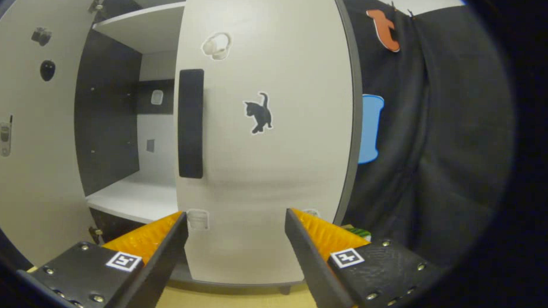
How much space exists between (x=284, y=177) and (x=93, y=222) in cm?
46.3

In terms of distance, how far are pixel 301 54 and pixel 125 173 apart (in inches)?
22.84

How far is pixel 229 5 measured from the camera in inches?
7.31

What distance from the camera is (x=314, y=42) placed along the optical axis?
8.58 inches

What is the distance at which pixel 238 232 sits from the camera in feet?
0.890

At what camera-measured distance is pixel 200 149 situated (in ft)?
0.656

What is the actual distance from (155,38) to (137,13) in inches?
5.93

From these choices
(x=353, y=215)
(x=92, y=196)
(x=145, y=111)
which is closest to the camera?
(x=92, y=196)

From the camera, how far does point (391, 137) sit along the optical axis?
0.679 m

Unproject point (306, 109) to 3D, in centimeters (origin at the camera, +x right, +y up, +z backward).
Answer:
(4.4, 6.4, -23.9)

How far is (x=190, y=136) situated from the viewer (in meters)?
0.194

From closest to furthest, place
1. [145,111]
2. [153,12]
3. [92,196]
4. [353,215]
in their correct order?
[153,12]
[92,196]
[145,111]
[353,215]

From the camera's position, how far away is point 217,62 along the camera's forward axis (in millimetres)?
207

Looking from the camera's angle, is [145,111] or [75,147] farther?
[145,111]

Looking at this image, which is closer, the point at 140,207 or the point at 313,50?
the point at 313,50

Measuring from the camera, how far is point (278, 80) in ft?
0.738

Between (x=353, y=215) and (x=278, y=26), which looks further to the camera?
(x=353, y=215)

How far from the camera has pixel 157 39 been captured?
0.349 metres

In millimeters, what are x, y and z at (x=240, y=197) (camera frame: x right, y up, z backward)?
(-44, -71, -256)

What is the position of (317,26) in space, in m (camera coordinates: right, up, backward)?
(0.076, 0.205, -0.212)

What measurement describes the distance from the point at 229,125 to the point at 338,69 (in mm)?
178

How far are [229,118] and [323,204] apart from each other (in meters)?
0.200

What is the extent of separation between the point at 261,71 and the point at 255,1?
5.37 inches
